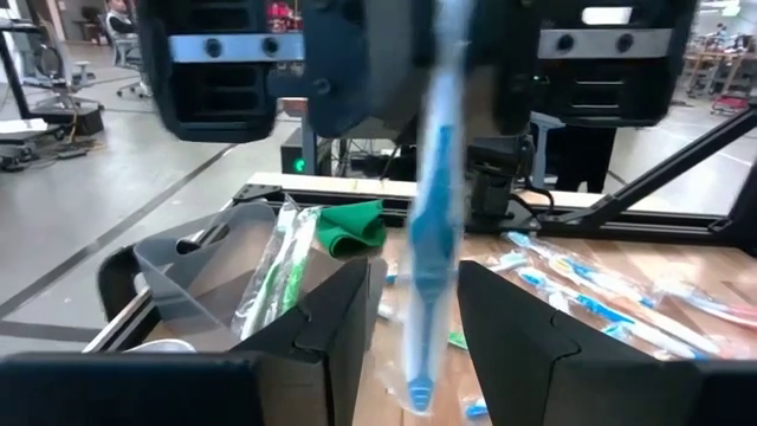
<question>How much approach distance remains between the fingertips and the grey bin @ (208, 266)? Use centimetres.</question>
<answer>25.7 centimeters</answer>
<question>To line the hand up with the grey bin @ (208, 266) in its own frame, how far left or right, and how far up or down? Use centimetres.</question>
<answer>18.9 centimeters left and 12.9 centimeters down</answer>
